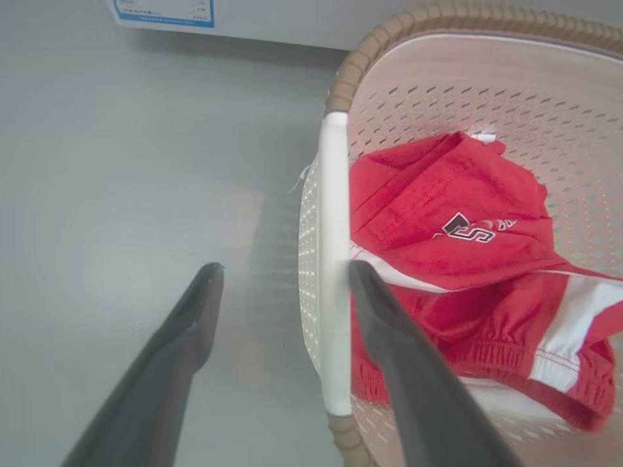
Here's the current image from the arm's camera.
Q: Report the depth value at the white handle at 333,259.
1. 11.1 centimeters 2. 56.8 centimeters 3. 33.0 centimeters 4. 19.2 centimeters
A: 1
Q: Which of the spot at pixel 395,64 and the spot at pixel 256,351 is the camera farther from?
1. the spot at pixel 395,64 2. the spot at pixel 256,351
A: 2
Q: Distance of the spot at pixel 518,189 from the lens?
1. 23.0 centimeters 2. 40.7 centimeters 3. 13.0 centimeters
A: 1
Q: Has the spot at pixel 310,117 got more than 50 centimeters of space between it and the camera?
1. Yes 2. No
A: 2
